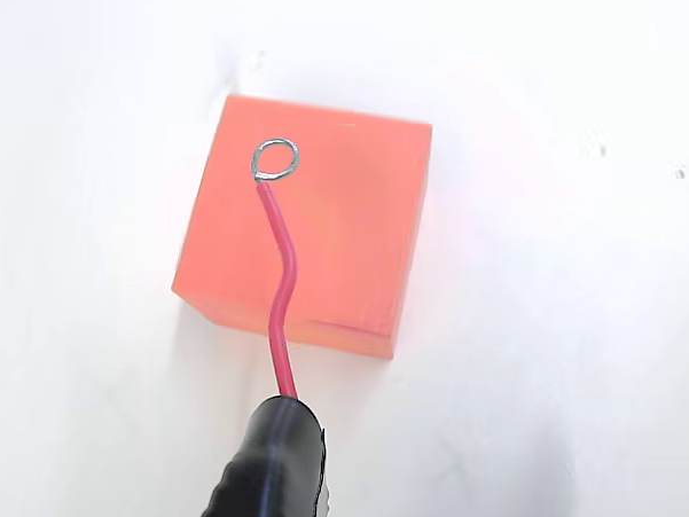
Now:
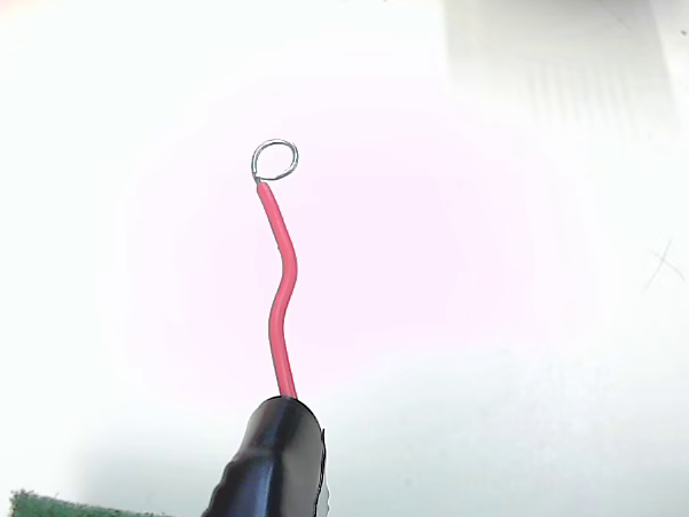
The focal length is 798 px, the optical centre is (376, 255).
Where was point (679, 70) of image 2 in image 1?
out of view
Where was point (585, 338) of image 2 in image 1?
out of view
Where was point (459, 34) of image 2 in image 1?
out of view
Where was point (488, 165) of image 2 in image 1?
out of view
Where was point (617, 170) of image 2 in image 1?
out of view
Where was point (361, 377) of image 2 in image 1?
out of view
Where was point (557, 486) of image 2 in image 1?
out of view
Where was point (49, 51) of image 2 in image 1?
out of view
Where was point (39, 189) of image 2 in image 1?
out of view
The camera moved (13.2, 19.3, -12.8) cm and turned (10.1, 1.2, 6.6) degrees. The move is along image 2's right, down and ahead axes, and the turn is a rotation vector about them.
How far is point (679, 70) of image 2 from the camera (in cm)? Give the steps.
In image 1: out of view, so can't triangulate
Estimated depth ~ 24.2 cm
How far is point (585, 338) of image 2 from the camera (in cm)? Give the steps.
In image 1: out of view, so can't triangulate
Estimated depth ~ 20.4 cm
